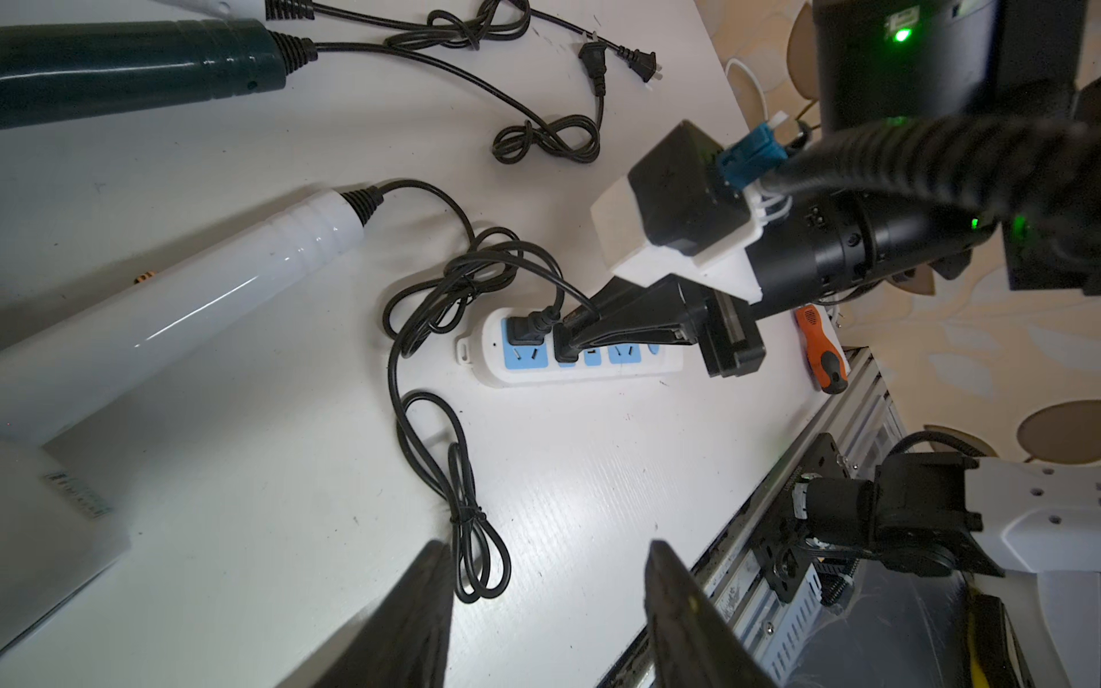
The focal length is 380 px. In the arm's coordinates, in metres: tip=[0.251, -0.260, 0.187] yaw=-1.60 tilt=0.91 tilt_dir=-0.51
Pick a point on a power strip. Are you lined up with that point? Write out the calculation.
Power strip: pixel (502, 364)
Going straight down, the gripper lands at: (406, 509)
Offset right in the picture ≈ 0.050 m
Offset up in the picture ≈ 0.085 m
Picture right, in the arm's axes = (cos(yaw), sin(yaw)) = (cos(-1.60), sin(-1.60)) = (-0.029, -1.000)
Picture up, in the arm's axes = (-sin(yaw), cos(yaw)) = (1.000, -0.029)
Move = offset right · picture right + offset up · picture up = 0.050 · (-0.029, -1.000) + 0.085 · (1.000, -0.029) = (0.084, -0.052) m
Target = tip + move = (0.251, -0.260) + (0.084, -0.052) = (0.335, -0.312) m
Distance to move = √(0.084² + (-0.052)²) = 0.099 m
Lined up (within 0.02 m)? 0.099 ≥ 0.02, so no
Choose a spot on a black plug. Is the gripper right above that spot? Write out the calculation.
Black plug: pixel (590, 53)
Going straight down, the gripper lands at: (406, 509)
Offset right in the picture ≈ 0.132 m
Offset up in the picture ≈ 0.397 m
Picture right, in the arm's axes = (cos(yaw), sin(yaw)) = (cos(-1.60), sin(-1.60)) = (-0.029, -1.000)
Picture up, in the arm's axes = (-sin(yaw), cos(yaw)) = (1.000, -0.029)
Move = offset right · picture right + offset up · picture up = 0.132 · (-0.029, -1.000) + 0.397 · (1.000, -0.029) = (0.393, -0.144) m
Target = tip + move = (0.251, -0.260) + (0.393, -0.144) = (0.644, -0.404) m
Distance to move = √(0.393² + (-0.144)²) = 0.419 m
Lined up (within 0.02 m)? 0.419 ≥ 0.02, so no
